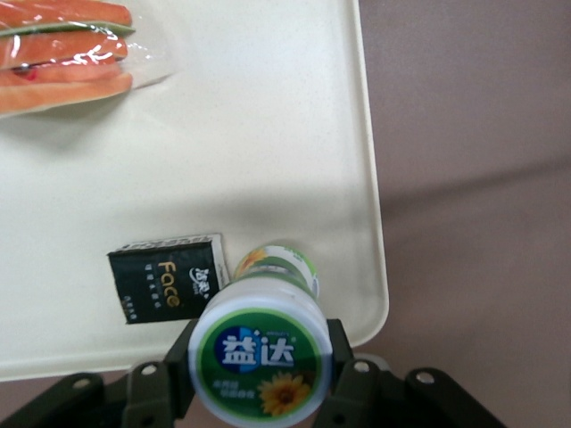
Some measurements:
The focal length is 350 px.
From where the camera sits, does the green gum @ (x=260, y=361) lie nearer than the spot at pixel (x=491, y=44)? Yes or no? Answer: yes
Camera distance of the spot at pixel (x=539, y=46)? Use a full sentence. Answer: The picture puts the spot at pixel (x=539, y=46) at a depth of 20.7 cm.
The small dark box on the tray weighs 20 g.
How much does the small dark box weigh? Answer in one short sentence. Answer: The small dark box weighs 20 g.
How much distance separates the camera from the spot at pixel (x=527, y=85)? Use a full sentence. Answer: From the lens, the spot at pixel (x=527, y=85) is about 21.2 cm away.
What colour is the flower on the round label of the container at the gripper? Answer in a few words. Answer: Yellow-orange
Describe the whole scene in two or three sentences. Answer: A pale tray with a rounded corner lies on a brownish surface, holding a small dark box and a clear-wrapped item with orange strips. At the bottom, a black gripper is around a white container with a green label showing Chinese characters and a yellow flower.
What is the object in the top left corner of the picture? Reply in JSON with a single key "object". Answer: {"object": "clear-wrapped item with orange strips"}
Work out how far the cream tray @ (x=268, y=135) is from the camera's viewpoint. Use a full sentence. Answer: From the lens, the cream tray @ (x=268, y=135) is about 22.8 cm away.
